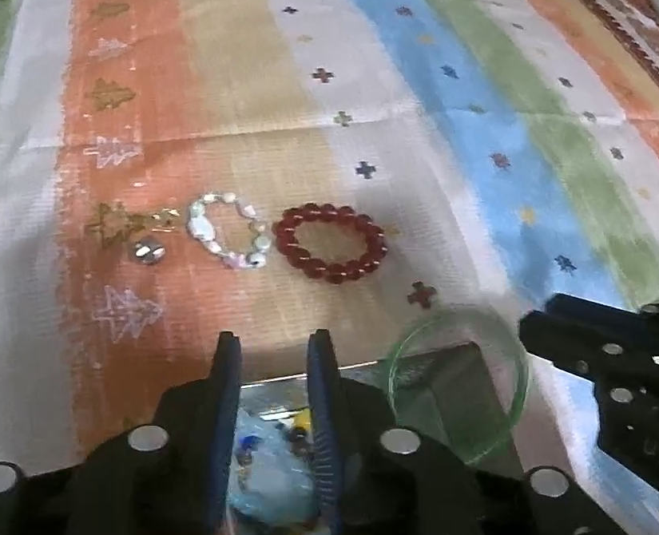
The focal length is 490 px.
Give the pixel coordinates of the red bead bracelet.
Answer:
(331, 242)

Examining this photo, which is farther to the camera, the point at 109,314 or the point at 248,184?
the point at 248,184

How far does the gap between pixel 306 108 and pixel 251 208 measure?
117 mm

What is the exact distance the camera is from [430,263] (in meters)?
0.34

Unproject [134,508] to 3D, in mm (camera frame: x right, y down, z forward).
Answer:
(-26, 35, 60)

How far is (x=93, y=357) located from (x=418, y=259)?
0.22 metres

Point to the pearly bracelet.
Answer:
(227,231)

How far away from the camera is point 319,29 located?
46.1cm

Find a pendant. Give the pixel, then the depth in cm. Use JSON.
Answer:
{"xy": [149, 246], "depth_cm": 29.8}

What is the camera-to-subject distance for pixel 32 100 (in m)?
0.34

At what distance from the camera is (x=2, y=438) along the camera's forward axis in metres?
0.21

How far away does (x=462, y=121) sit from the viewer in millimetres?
432

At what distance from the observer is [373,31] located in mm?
479

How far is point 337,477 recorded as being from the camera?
7.3cm

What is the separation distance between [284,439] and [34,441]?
13.7cm

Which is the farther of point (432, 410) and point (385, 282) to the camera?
point (385, 282)

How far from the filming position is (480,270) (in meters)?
0.35

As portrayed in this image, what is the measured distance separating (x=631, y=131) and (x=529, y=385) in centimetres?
41.8

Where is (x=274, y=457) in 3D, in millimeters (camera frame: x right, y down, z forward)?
(-28, 104, 252)

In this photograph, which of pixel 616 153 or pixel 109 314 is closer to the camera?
pixel 109 314
